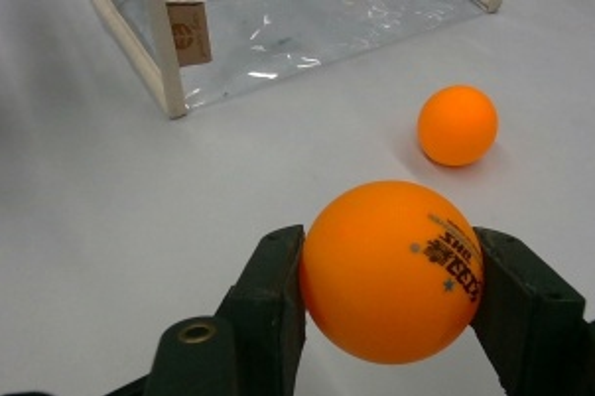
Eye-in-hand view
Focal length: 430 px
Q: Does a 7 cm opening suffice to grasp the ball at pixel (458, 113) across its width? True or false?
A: True.
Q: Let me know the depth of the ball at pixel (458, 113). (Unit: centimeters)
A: The range from the camera to the ball at pixel (458, 113) is 20.3 cm.
